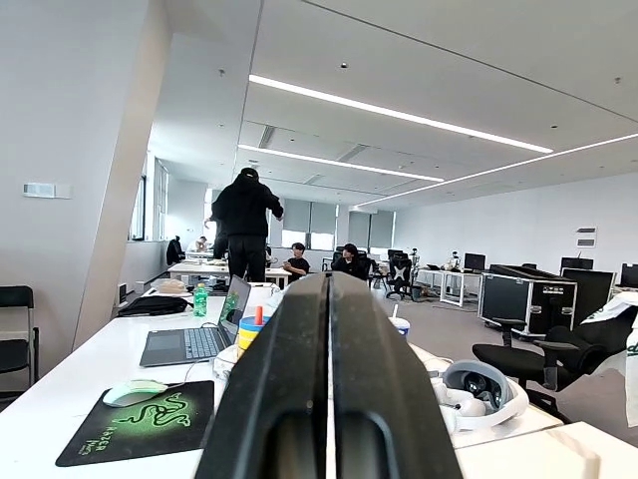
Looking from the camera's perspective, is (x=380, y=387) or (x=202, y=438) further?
(x=202, y=438)

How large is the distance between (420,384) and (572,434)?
847 mm

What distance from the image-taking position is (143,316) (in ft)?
4.46

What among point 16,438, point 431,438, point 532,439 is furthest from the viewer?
point 532,439

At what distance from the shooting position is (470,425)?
1.962 feet

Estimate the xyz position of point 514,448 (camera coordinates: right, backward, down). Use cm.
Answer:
(37.0, -59.0, 36.6)

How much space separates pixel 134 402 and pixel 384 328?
2.634 ft

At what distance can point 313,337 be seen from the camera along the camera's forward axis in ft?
0.22

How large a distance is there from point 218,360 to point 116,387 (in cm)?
24.6

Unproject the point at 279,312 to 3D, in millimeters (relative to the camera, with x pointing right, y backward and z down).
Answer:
(-11, -75, 13)

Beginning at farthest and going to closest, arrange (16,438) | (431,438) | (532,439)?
(532,439) → (16,438) → (431,438)

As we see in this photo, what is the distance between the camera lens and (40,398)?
2.156 feet

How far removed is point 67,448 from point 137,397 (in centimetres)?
16.8

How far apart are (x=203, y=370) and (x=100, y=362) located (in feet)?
0.98

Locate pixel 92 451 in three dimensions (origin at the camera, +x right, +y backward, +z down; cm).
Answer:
(-39.9, -51.2, 32.4)

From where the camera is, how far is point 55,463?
0.48 m

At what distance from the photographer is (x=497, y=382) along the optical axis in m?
0.69

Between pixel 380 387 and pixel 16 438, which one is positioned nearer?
pixel 380 387

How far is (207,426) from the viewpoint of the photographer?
0.61 metres

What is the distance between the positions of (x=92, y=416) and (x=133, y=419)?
0.276ft

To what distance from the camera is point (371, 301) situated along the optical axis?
0.251 feet

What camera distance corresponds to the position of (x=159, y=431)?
582mm

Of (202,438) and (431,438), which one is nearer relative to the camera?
(431,438)
